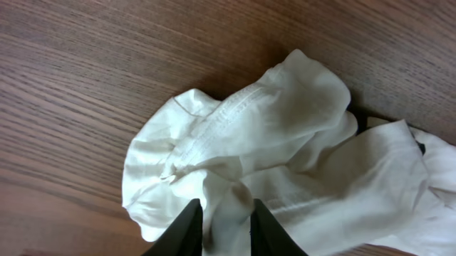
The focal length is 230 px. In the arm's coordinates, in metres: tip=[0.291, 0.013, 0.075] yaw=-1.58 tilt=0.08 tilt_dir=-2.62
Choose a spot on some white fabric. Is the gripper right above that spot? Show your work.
White fabric: pixel (276, 131)
Going straight down, the gripper lands at: (223, 144)
Gap right in the image: about 0.030 m
Gap up in the image: about 0.009 m
Image right, in the arm's axes = (cos(yaw), sin(yaw)) = (cos(-1.58), sin(-1.58)) = (-0.009, -1.000)
Image up, in the arm's axes = (-sin(yaw), cos(yaw)) = (1.000, -0.009)
Move = gap right * image right + gap up * image up = 0.030 * (-0.009, -1.000) + 0.009 * (1.000, -0.009) = (0.009, -0.030) m
New position = tip + move = (0.291, 0.013) + (0.009, -0.030) = (0.300, -0.017) m
Length of the move = sqrt(0.009^2 + (-0.030)^2) = 0.031 m
Lined up (within 0.02 m)? 0.031 >= 0.02, so no
